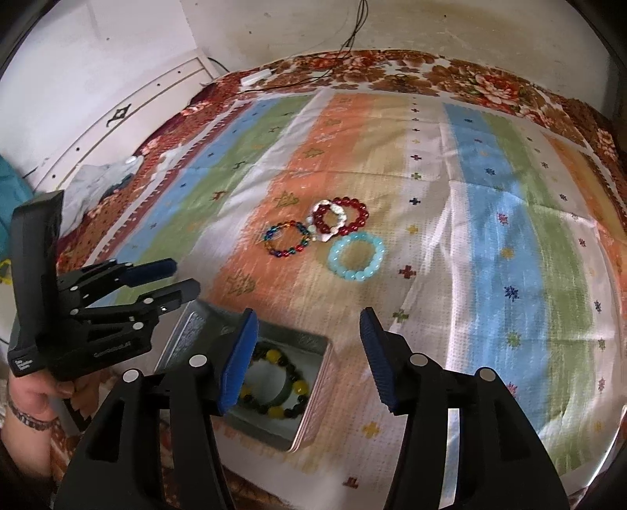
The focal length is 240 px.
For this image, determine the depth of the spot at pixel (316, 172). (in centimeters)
39.4

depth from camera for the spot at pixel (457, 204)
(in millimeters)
294

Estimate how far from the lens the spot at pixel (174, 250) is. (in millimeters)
347

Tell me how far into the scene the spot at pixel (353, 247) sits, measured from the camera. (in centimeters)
29.3

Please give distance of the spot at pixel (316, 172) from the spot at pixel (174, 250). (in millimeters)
271

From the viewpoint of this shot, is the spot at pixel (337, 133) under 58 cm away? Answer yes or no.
Yes.

